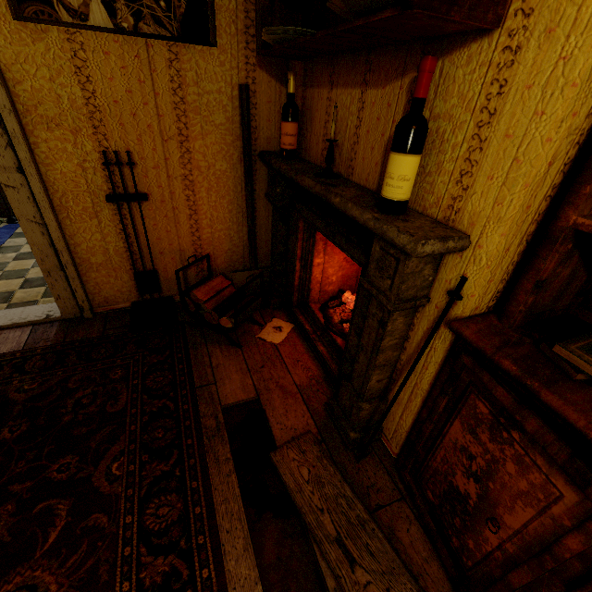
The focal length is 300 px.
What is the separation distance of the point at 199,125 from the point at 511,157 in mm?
1875

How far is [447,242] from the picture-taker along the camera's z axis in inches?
37.4

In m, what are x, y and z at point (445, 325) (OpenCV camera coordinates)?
(0.57, 0.11, 1.14)

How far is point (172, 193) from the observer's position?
7.07 feet

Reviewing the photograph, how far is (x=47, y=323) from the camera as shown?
228 centimetres

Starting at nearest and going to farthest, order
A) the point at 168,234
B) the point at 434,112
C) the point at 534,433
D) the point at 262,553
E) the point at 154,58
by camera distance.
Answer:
the point at 534,433 < the point at 434,112 < the point at 262,553 < the point at 154,58 < the point at 168,234

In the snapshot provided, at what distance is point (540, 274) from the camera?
917 millimetres

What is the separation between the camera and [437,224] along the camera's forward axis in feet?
3.48

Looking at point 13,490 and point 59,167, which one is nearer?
point 13,490

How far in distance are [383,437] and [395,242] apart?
1189mm

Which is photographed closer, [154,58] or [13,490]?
[13,490]

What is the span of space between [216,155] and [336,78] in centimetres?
99

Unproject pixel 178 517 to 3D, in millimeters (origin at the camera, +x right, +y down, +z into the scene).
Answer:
(-516, 970, 1296)

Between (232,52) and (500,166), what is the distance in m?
1.82

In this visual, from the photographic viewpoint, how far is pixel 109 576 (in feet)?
3.69

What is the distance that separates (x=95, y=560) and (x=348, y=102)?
7.49 feet

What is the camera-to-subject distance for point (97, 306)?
7.84ft

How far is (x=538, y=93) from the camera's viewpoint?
75cm

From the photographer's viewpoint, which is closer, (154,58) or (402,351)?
(402,351)

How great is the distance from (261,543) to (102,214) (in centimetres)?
217

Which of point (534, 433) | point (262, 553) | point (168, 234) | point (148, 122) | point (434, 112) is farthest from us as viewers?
point (168, 234)

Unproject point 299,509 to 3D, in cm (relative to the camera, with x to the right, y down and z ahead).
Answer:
(1, 97, 134)

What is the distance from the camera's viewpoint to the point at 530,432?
81cm
